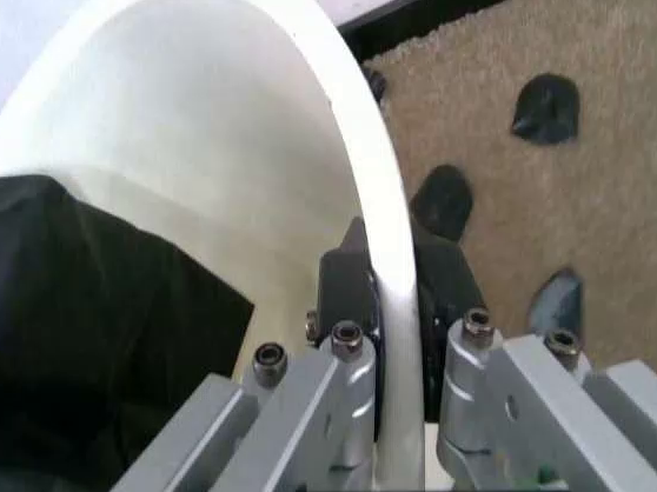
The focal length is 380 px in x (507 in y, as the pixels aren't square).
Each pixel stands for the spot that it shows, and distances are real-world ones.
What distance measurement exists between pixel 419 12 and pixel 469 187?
0.165m

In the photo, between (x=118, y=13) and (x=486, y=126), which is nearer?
(x=118, y=13)

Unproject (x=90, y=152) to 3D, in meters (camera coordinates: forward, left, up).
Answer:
(0.206, 0.128, 0.038)

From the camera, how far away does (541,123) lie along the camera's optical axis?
386mm

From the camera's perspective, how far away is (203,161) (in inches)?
9.12

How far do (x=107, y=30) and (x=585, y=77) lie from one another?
0.418m

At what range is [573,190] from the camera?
361mm

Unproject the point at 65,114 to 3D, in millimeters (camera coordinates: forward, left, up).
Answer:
(190, 131, 49)

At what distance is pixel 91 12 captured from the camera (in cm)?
17.5

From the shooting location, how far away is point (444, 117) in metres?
0.436

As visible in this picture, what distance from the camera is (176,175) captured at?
233 mm

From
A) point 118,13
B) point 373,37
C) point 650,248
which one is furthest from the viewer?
point 373,37

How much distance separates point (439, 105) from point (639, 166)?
0.199 meters

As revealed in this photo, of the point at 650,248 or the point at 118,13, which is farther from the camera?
the point at 650,248

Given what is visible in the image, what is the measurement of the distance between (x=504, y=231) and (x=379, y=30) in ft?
0.755

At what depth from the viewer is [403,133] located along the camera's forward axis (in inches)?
17.94

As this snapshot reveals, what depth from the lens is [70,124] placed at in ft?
0.636

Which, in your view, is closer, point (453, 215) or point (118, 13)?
point (118, 13)

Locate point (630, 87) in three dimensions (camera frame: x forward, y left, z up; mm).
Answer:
(355, -292, 115)

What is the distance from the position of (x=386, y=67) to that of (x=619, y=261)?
0.987 feet

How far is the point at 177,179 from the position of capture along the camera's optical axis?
9.22 inches

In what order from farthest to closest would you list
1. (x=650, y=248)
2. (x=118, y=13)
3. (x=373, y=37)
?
(x=373, y=37) → (x=650, y=248) → (x=118, y=13)

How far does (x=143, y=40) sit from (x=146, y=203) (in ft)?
0.250
